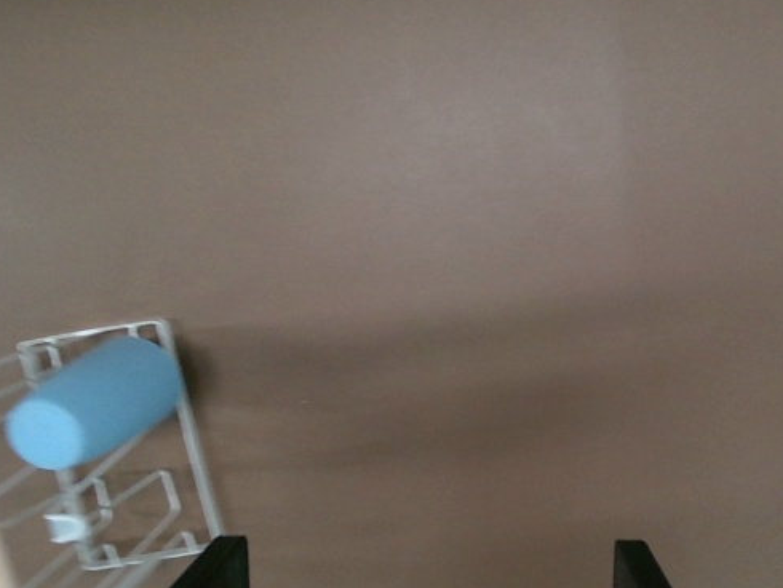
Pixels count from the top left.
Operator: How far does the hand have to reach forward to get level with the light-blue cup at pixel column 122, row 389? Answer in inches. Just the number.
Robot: 12.4
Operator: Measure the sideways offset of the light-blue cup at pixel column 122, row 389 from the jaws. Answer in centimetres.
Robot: left 26.4
